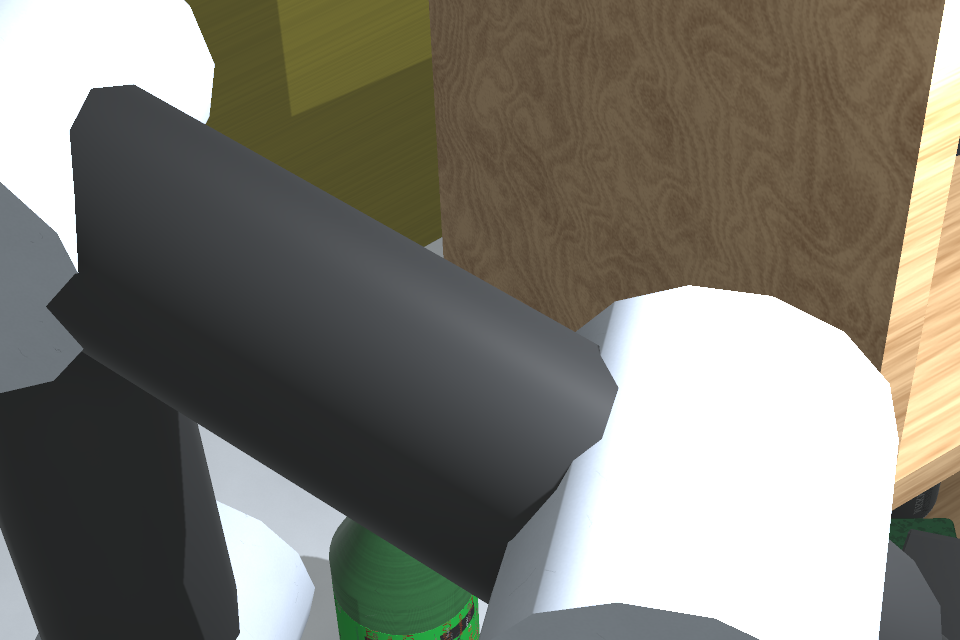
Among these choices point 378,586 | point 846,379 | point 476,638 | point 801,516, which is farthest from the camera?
point 476,638

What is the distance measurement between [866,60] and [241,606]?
32.2cm

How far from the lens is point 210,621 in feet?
2.24

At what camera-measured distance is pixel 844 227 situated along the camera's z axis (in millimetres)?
596

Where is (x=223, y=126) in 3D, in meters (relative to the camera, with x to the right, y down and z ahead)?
(-0.175, -0.132, 1.282)

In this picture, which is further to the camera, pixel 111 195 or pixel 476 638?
pixel 476 638

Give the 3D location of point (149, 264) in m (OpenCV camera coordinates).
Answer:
(-0.087, -0.015, 0.496)

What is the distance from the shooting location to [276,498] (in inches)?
40.30

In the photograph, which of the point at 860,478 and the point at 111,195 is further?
the point at 111,195

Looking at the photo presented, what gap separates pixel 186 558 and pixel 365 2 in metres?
0.72

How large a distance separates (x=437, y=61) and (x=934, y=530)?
350 millimetres

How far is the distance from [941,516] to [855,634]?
56.4cm

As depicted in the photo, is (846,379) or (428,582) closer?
(846,379)

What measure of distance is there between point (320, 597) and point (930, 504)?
1.049 feet

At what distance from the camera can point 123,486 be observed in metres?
0.61

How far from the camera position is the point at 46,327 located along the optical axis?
0.52 m

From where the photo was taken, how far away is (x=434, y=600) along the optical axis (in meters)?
0.81

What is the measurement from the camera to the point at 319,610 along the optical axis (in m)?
0.97

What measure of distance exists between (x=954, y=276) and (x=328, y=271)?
1.115 ft

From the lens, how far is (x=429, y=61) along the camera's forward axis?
4.525 ft

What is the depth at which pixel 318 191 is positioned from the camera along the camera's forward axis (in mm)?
516

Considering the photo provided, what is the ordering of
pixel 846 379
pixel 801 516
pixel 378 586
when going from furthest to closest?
pixel 378 586 → pixel 846 379 → pixel 801 516

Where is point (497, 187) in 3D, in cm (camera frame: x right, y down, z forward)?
(0.7, -5.7, 80.5)
